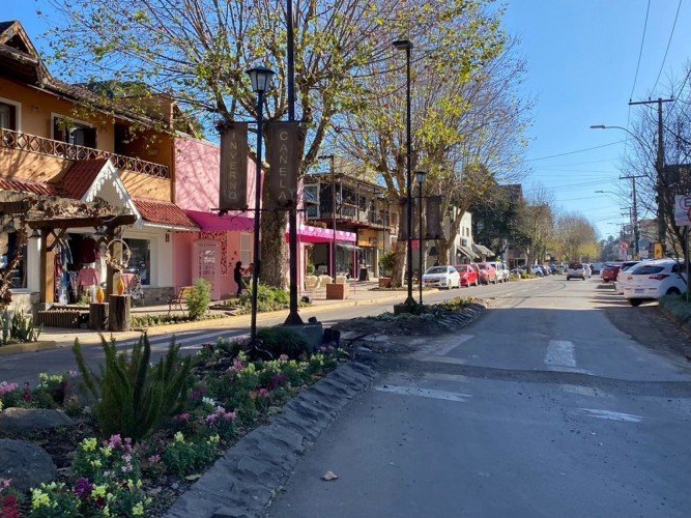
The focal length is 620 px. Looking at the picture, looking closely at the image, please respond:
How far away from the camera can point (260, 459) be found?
4.77 m

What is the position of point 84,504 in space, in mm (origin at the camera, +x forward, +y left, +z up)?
(3481, 1450, -1361)

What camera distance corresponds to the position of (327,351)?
29.2ft

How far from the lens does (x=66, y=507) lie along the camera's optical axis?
3.33 meters

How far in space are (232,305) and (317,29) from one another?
8708mm

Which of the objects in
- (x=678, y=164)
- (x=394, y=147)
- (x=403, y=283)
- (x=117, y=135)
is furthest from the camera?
(x=403, y=283)

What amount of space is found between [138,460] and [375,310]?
17.0 meters

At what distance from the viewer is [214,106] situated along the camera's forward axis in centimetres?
1809

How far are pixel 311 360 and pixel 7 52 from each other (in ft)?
38.5

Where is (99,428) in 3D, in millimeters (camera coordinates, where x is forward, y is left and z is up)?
(4869, 1908, -1317)

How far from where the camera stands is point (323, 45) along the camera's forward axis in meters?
15.4

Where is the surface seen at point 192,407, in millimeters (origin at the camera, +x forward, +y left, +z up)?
(5540, 1360, -1320)

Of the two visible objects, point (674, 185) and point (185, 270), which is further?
point (185, 270)

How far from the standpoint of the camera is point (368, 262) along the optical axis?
165ft

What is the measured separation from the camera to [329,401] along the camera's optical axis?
6806 mm

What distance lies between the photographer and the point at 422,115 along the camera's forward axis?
2456 centimetres

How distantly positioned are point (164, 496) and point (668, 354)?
1038cm

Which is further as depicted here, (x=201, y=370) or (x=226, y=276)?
(x=226, y=276)

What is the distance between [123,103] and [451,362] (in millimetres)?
13979

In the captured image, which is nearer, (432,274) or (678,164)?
(678,164)

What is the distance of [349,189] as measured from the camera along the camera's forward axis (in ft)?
144

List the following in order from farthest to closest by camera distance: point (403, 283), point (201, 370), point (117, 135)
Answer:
point (403, 283) → point (117, 135) → point (201, 370)

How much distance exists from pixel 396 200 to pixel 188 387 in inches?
1110
